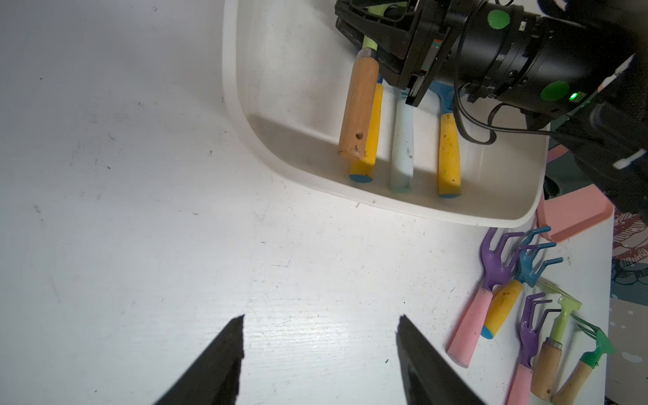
Input: how far ahead along the gripper direction is the white storage box at (239,116)
(Unit: inches)
Output: Estimated 3.2 inches.
Input: gripper to the white storage box at (239,116): go left or go right?
Output: left
Input: Based on the hand-eye camera, up or down to aim at the white storage box at (239,116)?
Output: Up, as the camera sees it.
